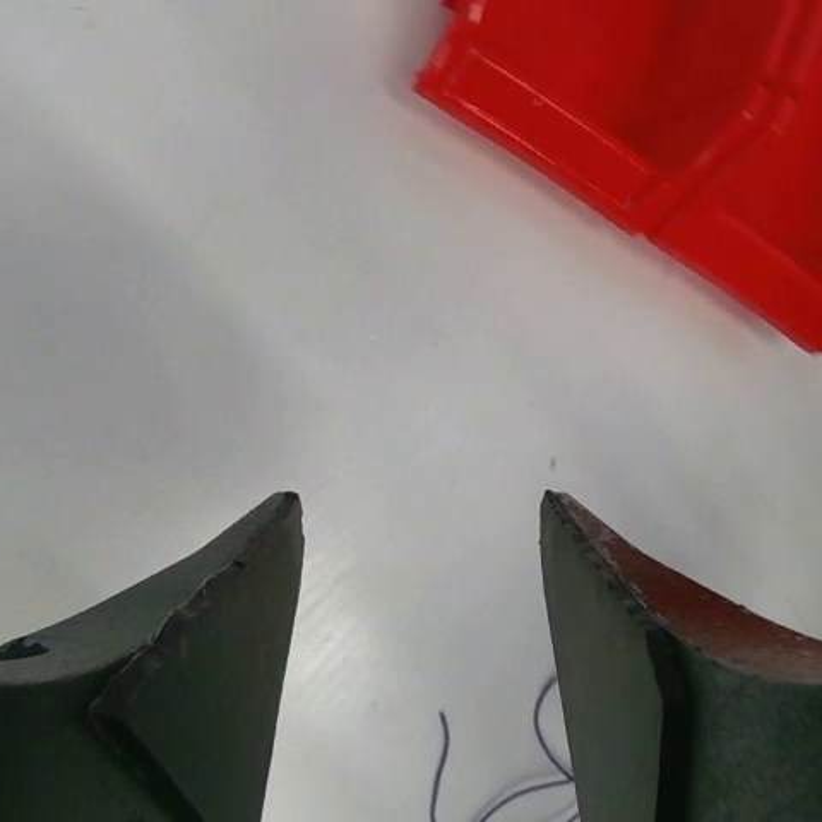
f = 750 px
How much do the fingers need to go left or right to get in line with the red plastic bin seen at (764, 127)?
Right by 0.131 m
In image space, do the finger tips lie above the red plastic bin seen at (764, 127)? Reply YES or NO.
NO
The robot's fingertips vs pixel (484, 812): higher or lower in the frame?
Higher
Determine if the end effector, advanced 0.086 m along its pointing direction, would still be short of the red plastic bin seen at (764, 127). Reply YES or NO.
YES
